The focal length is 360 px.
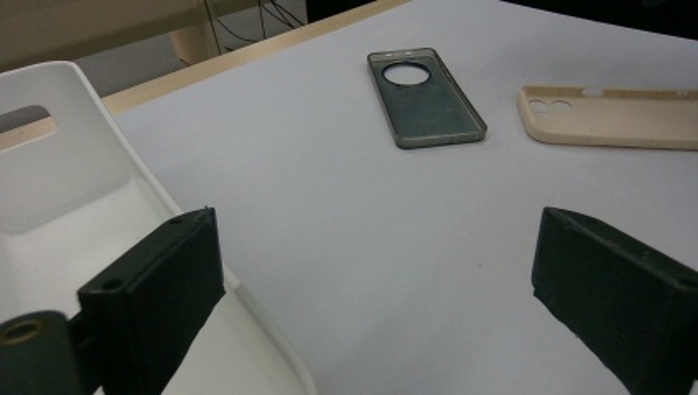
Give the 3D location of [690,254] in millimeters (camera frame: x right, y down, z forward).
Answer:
(210, 35, 218)

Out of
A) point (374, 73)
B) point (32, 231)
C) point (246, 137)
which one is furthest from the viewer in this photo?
point (374, 73)

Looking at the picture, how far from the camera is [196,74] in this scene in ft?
1.54

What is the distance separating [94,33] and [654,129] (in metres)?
1.72

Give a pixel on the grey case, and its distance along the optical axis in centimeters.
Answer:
[428,99], 35.5 centimeters

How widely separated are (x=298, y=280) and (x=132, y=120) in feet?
0.85

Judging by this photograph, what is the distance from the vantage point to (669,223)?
0.775ft

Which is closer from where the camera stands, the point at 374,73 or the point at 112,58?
the point at 374,73

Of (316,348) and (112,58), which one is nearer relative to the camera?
(316,348)

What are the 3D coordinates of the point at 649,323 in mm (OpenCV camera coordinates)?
(53, 22, 62)

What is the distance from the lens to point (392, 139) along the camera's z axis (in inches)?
12.30

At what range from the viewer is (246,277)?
0.21 meters

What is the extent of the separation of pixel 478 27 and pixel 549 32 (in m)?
0.09

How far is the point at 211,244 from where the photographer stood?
8.7 centimetres

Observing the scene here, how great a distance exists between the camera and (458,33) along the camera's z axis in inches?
18.52

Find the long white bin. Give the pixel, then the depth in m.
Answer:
[66, 155], 0.251 m

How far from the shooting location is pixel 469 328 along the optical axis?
18.8 cm

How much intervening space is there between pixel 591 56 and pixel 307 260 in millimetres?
408

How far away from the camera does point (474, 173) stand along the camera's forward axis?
0.910 feet
